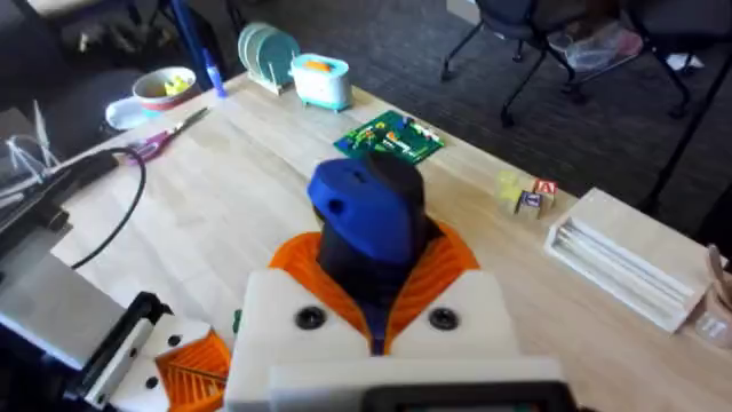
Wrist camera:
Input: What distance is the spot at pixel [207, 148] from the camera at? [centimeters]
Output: 88.7 cm
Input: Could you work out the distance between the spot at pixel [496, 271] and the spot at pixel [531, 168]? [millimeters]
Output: 1680 mm
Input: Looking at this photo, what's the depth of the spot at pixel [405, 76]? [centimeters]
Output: 285.2 cm
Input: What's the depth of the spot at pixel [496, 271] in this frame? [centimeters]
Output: 62.4 cm
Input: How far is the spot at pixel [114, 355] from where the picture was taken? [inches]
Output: 14.1 in
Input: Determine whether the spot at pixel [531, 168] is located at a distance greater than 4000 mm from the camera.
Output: No
